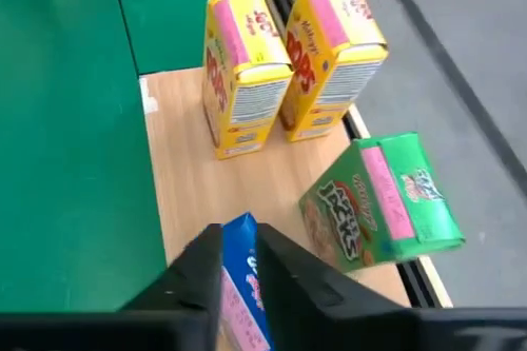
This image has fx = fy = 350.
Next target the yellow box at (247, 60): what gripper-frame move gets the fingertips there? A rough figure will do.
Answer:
Travel 0 inches right, 2 inches up and 5 inches forward.
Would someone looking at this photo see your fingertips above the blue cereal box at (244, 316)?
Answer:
Yes.
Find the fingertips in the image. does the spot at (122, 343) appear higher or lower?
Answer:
In the image, the spot at (122, 343) appears lower than the fingertips.
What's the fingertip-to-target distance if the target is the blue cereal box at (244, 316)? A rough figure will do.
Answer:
About 3 inches.
